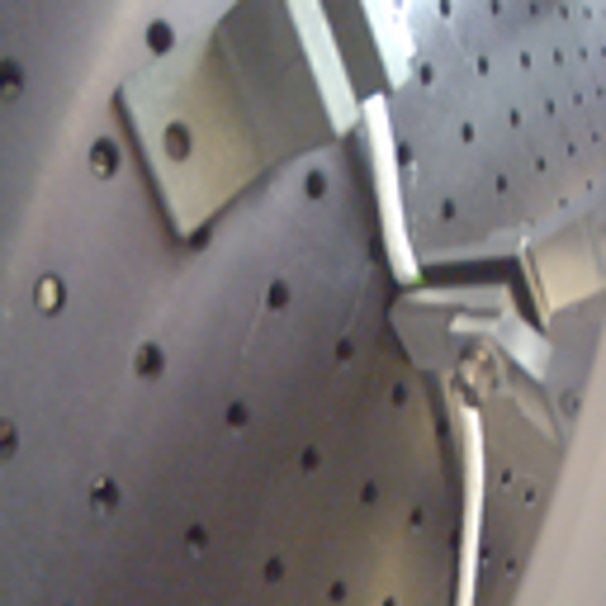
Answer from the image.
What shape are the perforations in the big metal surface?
Round
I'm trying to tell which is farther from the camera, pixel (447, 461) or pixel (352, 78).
Pixel (447, 461).
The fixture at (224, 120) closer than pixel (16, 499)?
No.
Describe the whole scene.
A curved grey metal surface dotted with rows of small holes fills most of the view. A bent metal bracket sits near the top, and a shiny metal fitting is on the right, with narrow white strips above and below it. A plain pale surface cuts across the lower right corner.
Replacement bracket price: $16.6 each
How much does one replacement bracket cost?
$16.6
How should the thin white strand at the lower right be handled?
Gently, without tugging or kinking it
